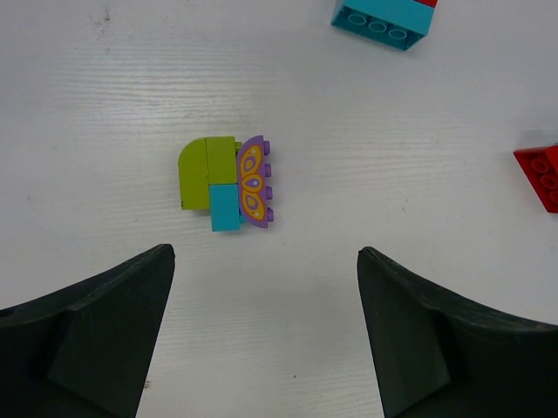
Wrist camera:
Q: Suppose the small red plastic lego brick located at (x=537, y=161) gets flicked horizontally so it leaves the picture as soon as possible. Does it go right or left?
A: Right.
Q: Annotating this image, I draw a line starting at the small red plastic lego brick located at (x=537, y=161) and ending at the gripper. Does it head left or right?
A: Left.
